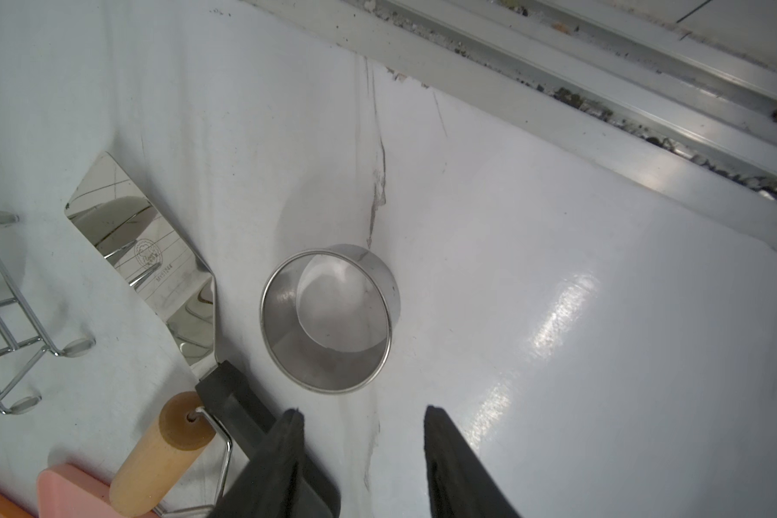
### If we only count the gripper's forward direction, how far is the wooden roller at (178, 436) from the fingertips? Use metres. Format: JSON
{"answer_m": 0.056}

### Gripper-frame vertical error to the wooden roller at (178, 436)? Use metres. Format: JSON Use signs: + is down.
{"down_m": 0.091}

### Is the wooden roller at (178, 436) left or right of the robot hand? Format: JSON
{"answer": "left"}

